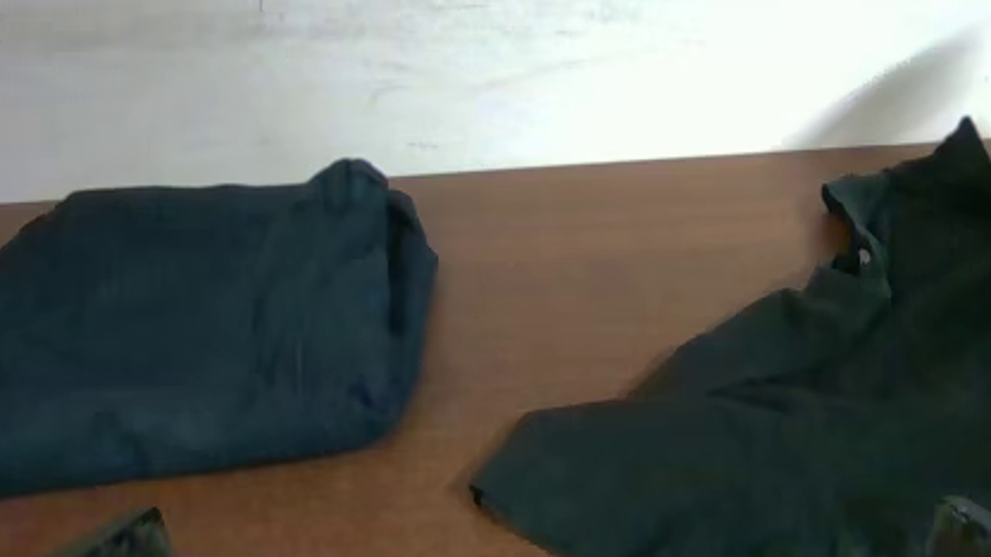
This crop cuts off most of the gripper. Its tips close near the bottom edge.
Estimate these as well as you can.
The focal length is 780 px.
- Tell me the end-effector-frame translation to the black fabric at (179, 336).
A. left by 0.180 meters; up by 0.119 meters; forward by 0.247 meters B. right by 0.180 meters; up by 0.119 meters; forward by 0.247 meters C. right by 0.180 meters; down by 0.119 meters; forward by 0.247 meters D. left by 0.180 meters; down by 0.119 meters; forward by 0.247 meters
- D.
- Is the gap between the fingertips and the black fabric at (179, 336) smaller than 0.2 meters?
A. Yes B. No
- B.
